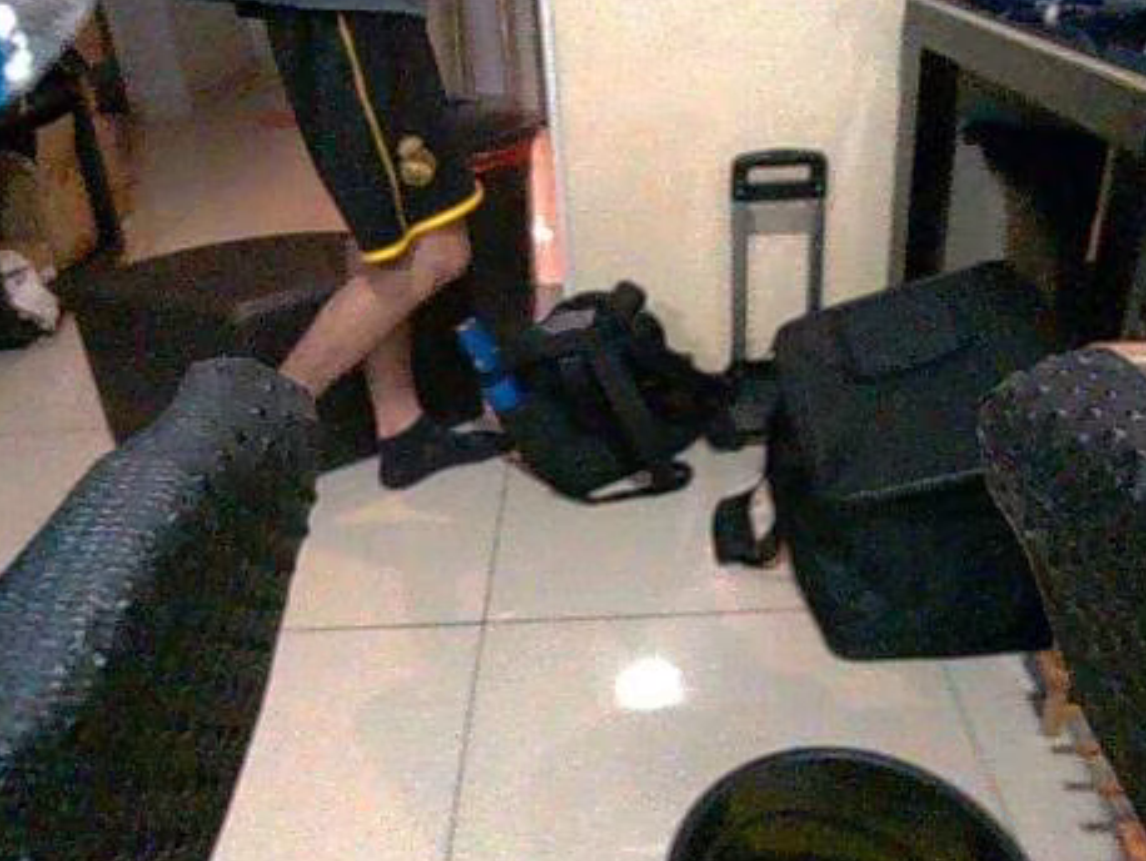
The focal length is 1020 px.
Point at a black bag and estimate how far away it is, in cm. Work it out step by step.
Location: (614, 404)
Edges: (536, 325), (679, 486)
Span in pixels = √((679 − 536)² + (486 − 325)²) = 215 px
Physical span ≈ 29.5 cm
Depth = focal length × physical span ÷ span in pixels = 1020 × 29.5 ÷ 215 = 140.0 cm
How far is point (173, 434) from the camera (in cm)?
7.8
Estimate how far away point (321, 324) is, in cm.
132.9
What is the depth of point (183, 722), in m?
0.070
